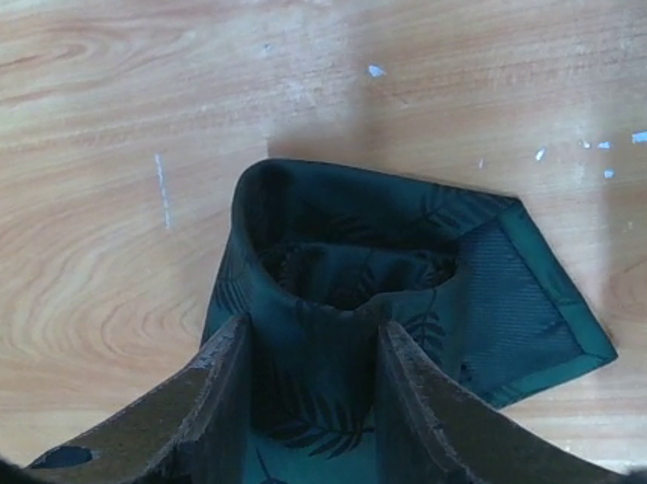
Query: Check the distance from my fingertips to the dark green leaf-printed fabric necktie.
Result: 1.5 in from the fingertips.
